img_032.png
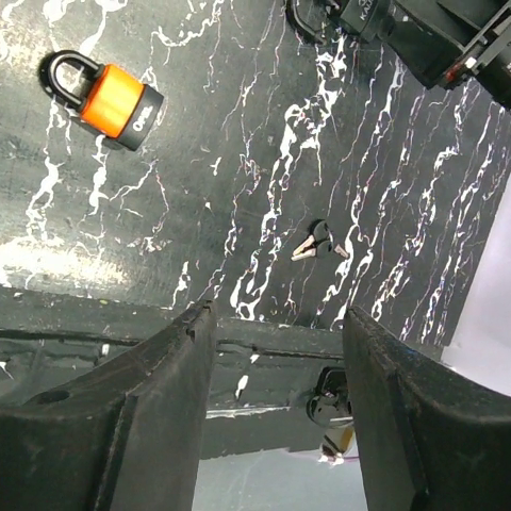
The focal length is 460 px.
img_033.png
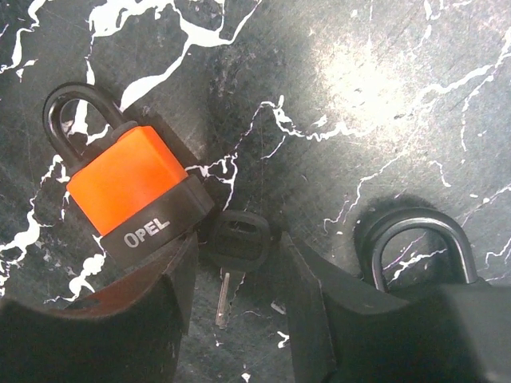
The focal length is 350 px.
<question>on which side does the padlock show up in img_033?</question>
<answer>Left.</answer>
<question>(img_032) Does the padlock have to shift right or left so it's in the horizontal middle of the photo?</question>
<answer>Right.</answer>
